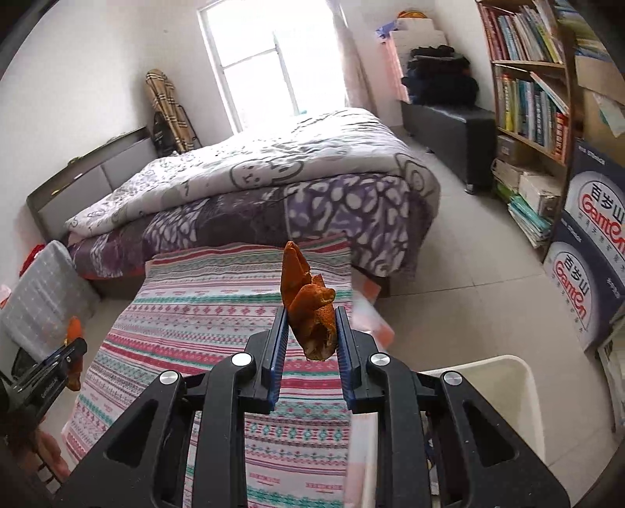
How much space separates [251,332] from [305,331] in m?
0.283

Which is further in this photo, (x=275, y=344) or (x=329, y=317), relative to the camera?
(x=329, y=317)

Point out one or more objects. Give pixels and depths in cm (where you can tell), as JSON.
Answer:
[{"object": "striped blanket", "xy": [219, 297], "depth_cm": 43.2}, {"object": "bookshelf", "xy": [539, 86]}, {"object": "white trash bin", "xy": [504, 387]}]

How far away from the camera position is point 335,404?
249 mm

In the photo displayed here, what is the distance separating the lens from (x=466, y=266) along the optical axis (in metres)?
0.679

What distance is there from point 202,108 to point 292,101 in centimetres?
106.4

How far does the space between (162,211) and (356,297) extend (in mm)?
724

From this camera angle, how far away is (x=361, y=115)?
3.760 feet

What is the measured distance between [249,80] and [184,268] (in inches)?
96.00

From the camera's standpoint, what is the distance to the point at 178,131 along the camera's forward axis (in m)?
2.096

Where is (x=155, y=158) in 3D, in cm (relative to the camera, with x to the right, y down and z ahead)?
(-160.5, -99.2, 192.9)

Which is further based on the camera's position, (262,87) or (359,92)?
(262,87)

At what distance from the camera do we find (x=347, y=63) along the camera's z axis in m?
1.692

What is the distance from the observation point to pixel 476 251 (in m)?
0.714

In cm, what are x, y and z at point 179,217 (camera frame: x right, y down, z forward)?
(-40.3, -11.3, 64.5)

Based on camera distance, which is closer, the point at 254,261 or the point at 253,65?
the point at 254,261

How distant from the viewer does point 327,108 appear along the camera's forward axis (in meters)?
2.170

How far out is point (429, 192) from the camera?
553 mm
